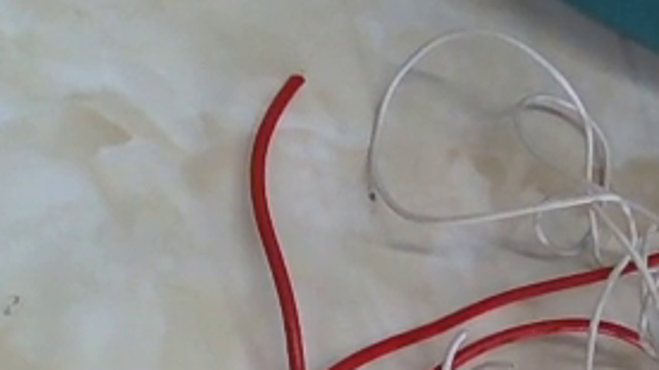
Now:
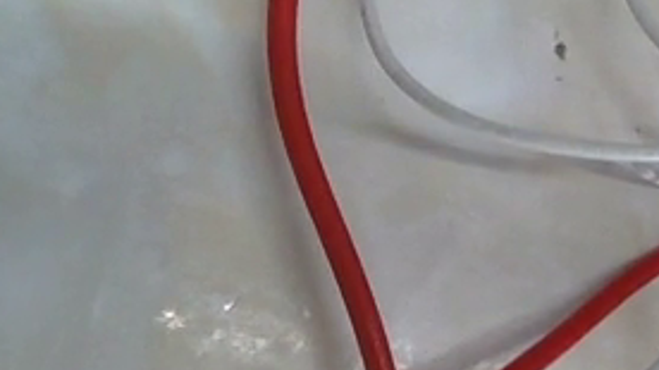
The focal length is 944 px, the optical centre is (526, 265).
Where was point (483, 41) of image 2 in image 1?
[327, 194]
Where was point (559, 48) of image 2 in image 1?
[371, 195]
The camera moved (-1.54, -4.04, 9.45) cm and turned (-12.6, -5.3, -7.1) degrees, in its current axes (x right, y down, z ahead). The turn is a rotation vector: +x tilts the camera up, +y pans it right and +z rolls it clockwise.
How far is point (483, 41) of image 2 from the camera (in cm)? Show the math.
Same point in image 1: (327, 194)
Lens distortion: small
With the camera's turn undone = (327, 194) rotated by (12.6, 5.3, 7.1) degrees = (434, -39)
Parallax in y = -39 - 41 = -80 px
Pixels from centre = -39 - 265 = -304 px
Depth = (focal length × move down - pixels from centre × move ahead) / parallax = (944 × (-4.04) - (-304) × 9.45) / (-80) = (-3813.76 - (-2872.8)) / (-80) = -940.96 / (-80) = 11.8 cm
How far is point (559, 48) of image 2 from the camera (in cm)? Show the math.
Same point in image 1: (371, 195)
Lens distortion: small
With the camera's turn undone = (371, 195) rotated by (12.6, 5.3, 7.1) degrees = (478, -33)
Parallax in x = 478 - 559 = -81 px
Pixels from centre = 478 - 526 = -48 px
Depth = (focal length × move right - pixels from centre × move ahead) / parallax = (944 × (-1.54) - (-48) × 9.45) / (-81) = (-1453.76 - (-453.6)) / (-81) = -1000.16 / (-81) = 12.3 cm
